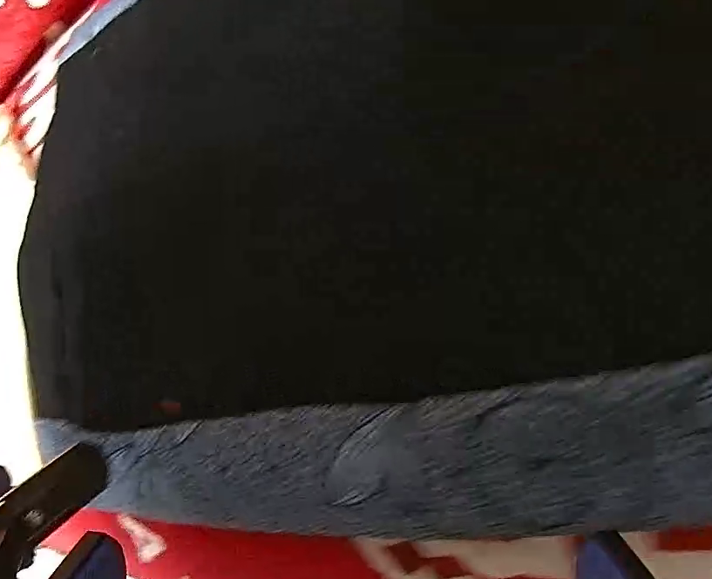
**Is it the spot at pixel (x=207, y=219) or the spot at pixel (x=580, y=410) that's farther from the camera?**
the spot at pixel (x=207, y=219)

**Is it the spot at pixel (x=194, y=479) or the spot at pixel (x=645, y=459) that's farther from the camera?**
the spot at pixel (x=194, y=479)

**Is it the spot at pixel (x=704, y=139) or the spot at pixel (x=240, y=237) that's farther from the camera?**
the spot at pixel (x=240, y=237)

